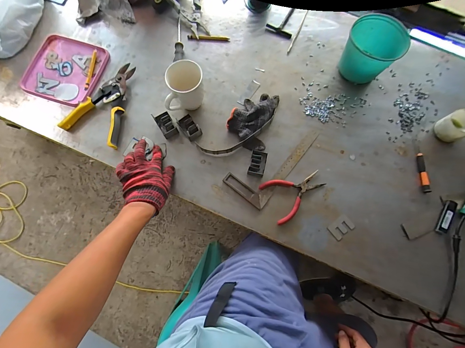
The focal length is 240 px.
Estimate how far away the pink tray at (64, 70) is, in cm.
64.8
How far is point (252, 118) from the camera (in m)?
0.57
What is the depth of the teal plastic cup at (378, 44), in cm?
59.2
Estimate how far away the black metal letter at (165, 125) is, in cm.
58.9
